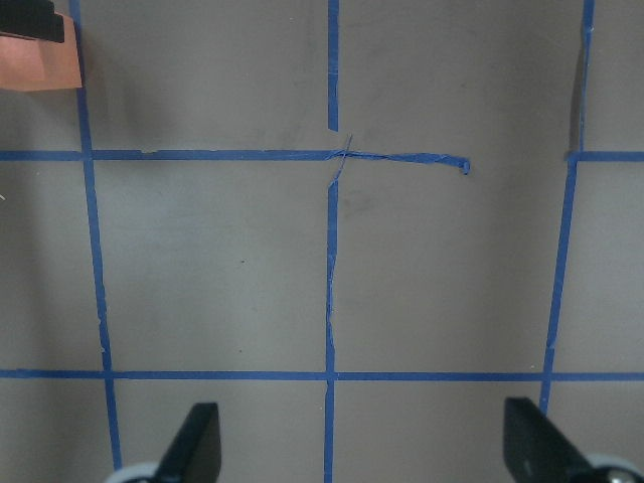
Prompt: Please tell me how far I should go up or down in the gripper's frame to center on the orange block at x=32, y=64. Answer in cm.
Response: 18.2 centimeters up

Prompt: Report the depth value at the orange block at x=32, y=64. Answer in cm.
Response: 40.2 centimeters

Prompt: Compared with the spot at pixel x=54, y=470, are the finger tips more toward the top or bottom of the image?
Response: Top

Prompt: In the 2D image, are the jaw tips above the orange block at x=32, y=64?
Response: No

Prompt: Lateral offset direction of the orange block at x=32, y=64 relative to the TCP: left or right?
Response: Left

